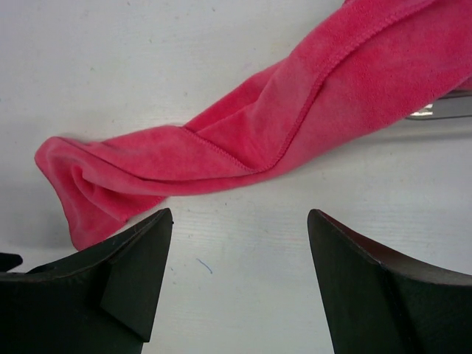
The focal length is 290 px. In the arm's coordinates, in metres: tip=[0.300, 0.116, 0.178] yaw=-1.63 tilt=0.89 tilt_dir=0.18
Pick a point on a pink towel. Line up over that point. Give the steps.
Pink towel: pixel (382, 58)
Where the gripper would land: (284, 195)
Offset right in the image ≈ 0.076 m
Offset up in the image ≈ 0.096 m
Image right, in the arm's axes = (cos(yaw), sin(yaw)) = (cos(-1.63), sin(-1.63)) = (-0.059, -0.998)
Image up, in the arm's axes = (-sin(yaw), cos(yaw)) = (0.998, -0.059)
Move = offset right × image right + offset up × image up = 0.076 × (-0.059, -0.998) + 0.096 × (0.998, -0.059) = (0.091, -0.082) m
Goal = tip + move = (0.300, 0.116) + (0.091, -0.082) = (0.391, 0.034) m
Length of the move = √(0.091² + (-0.082)²) = 0.122 m
Lined up before the move (within 0.02 m)? 0.122 ≥ 0.02, so no
